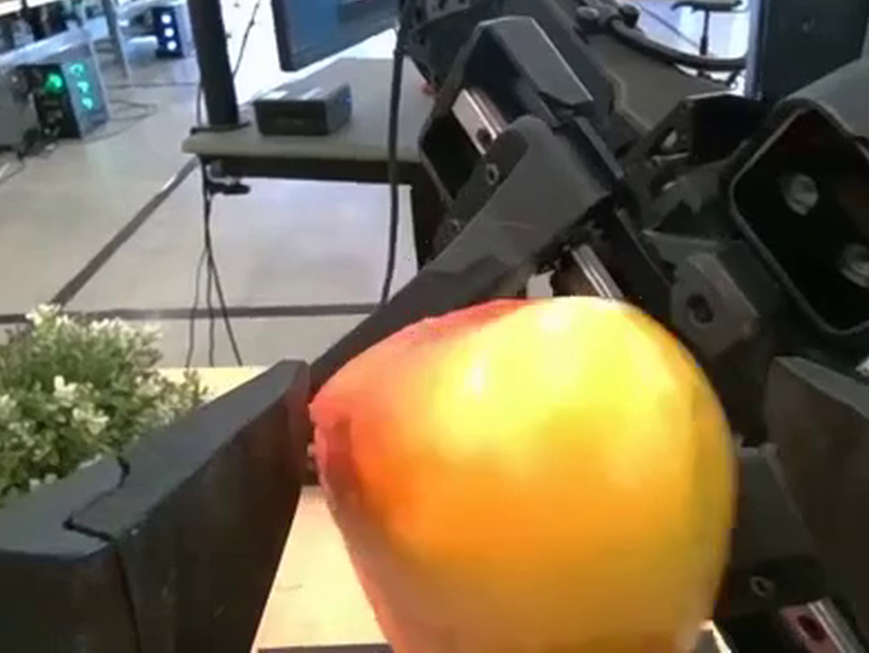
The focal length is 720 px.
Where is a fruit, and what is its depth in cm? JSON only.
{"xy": [524, 455], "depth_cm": 7.8}
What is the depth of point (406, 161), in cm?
95.3
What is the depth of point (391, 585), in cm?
8.7
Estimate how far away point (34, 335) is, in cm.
44.8
